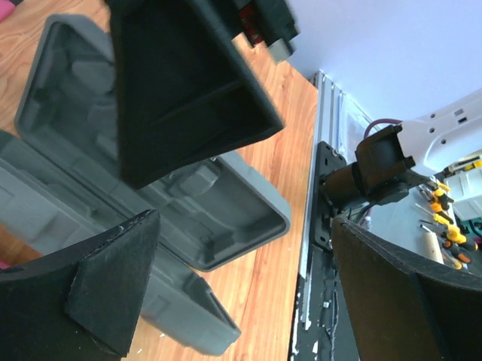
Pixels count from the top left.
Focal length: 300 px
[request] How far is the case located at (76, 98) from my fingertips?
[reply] It's 0.150 m.
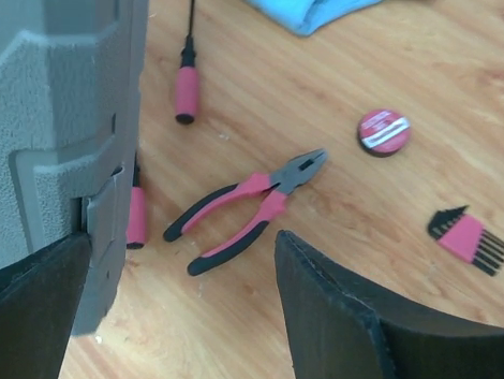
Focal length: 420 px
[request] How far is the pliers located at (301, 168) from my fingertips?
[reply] It's 0.242 m.
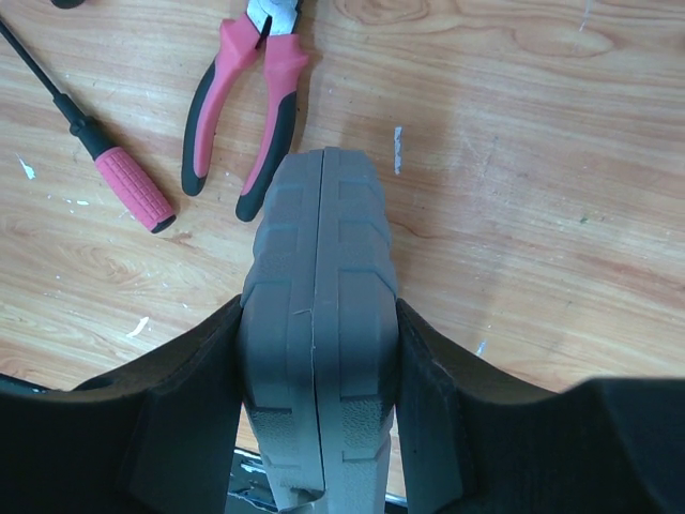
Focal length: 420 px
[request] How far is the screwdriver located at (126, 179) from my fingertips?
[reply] It's 0.171 m.
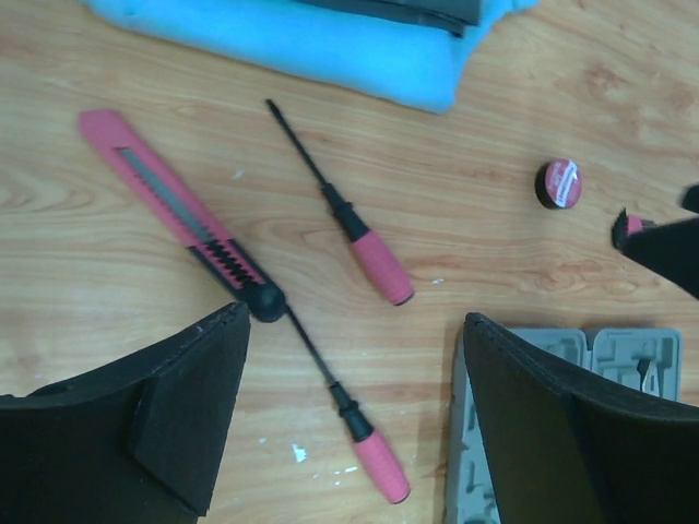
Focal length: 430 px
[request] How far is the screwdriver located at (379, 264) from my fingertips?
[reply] It's 0.143 m.
